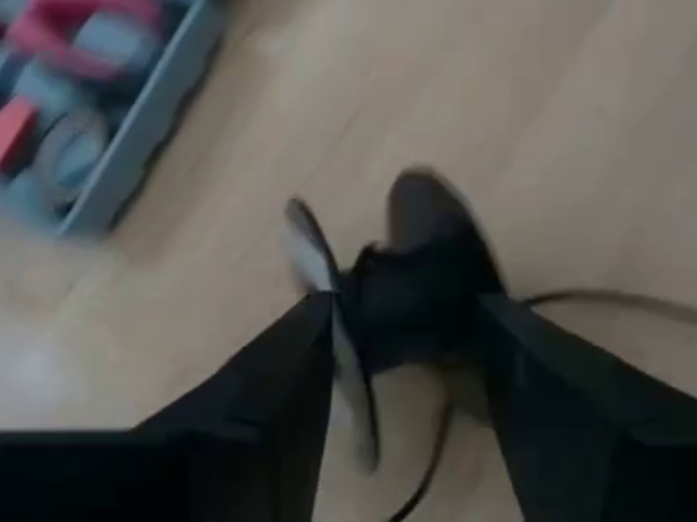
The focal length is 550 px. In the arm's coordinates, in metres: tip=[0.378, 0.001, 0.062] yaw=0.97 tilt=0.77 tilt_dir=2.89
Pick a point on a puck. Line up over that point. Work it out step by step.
Puck: pixel (438, 245)
Where the gripper would land: (423, 333)
Offset right in the picture ≈ 0.005 m
Offset up in the picture ≈ 0.021 m
Picture right, in the arm's axes = (cos(yaw), sin(yaw)) = (cos(0.97), sin(0.97)) = (0.565, 0.825)
Picture up, in the arm's axes = (-sin(yaw), cos(yaw)) = (-0.825, 0.565)
Move = offset right × picture right + offset up × picture up = 0.005 × (0.565, 0.825) + 0.021 × (-0.825, 0.565) = (-0.015, 0.016) m
New position = tip + move = (0.378, 0.001) + (-0.015, 0.016) = (0.363, 0.017) m
Distance to move = √((-0.015)² + 0.016²) = 0.022 m
Lined up before moving (within 0.02 m)? 0.022 ≥ 0.02, so no
